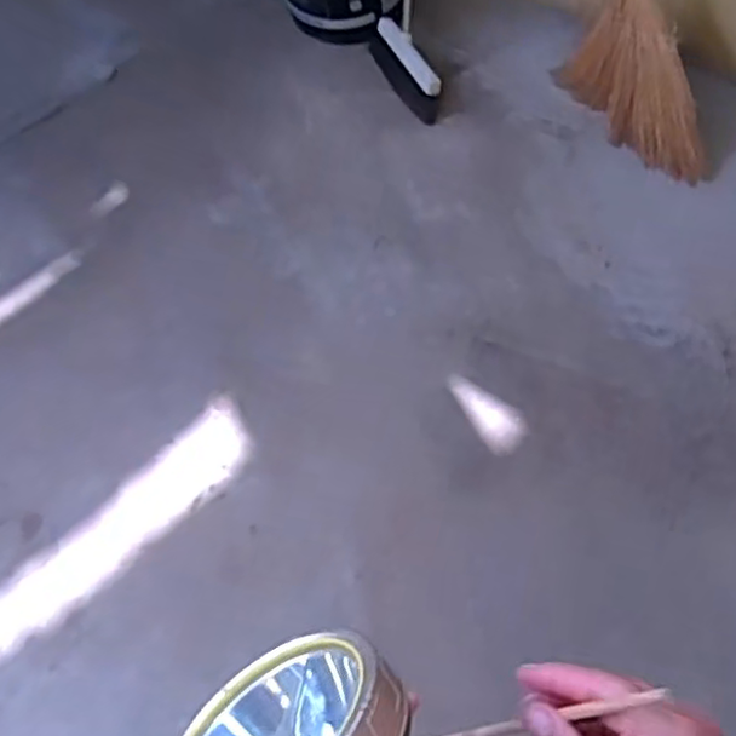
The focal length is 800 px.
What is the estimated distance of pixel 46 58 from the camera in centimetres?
235.9

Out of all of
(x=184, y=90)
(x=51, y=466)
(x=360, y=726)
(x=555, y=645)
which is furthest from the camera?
(x=184, y=90)

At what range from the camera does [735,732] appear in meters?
1.248

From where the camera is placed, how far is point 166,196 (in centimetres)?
194.2

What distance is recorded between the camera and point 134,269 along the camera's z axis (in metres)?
1.828

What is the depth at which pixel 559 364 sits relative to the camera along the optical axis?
5.108 ft

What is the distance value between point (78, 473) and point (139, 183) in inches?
29.11

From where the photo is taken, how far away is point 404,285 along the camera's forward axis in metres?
1.713

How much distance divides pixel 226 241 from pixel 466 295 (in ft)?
1.726

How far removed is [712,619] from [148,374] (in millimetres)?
1180

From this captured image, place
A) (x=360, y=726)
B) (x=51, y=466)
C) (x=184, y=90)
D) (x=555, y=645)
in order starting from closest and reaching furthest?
(x=360, y=726) < (x=555, y=645) < (x=51, y=466) < (x=184, y=90)

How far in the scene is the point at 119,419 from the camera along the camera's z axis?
165.1 centimetres

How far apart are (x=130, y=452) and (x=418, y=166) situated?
2.882 feet

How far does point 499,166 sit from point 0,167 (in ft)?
4.004

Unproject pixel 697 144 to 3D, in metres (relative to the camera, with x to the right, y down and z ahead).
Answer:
(0.715, -0.480, 1.657)

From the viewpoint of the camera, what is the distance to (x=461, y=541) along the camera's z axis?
4.620 feet

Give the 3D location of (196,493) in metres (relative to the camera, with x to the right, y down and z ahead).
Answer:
(-0.302, 0.237, 1.553)

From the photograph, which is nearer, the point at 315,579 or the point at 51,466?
the point at 315,579

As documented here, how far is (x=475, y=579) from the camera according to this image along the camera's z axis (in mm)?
1391

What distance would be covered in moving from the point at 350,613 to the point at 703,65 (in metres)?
1.442

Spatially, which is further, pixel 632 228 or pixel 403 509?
pixel 632 228

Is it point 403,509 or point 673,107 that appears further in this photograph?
point 673,107

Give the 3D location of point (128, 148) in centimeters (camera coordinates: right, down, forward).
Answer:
(-55.4, -52.4, 210.5)
